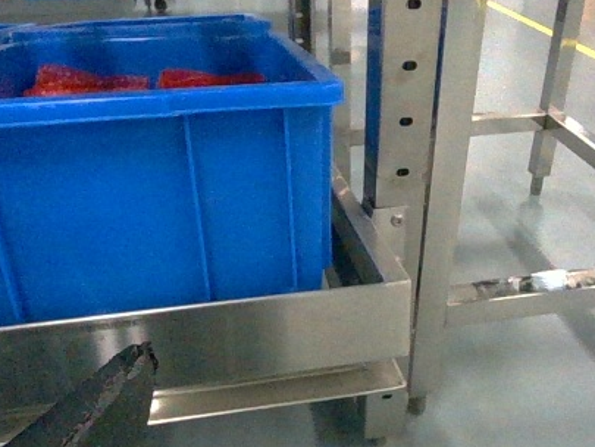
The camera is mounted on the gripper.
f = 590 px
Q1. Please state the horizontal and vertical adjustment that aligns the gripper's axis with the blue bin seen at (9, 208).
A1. Left by 0.23 m / down by 0.11 m.

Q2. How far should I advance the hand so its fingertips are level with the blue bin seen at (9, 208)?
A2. 0.26 m.

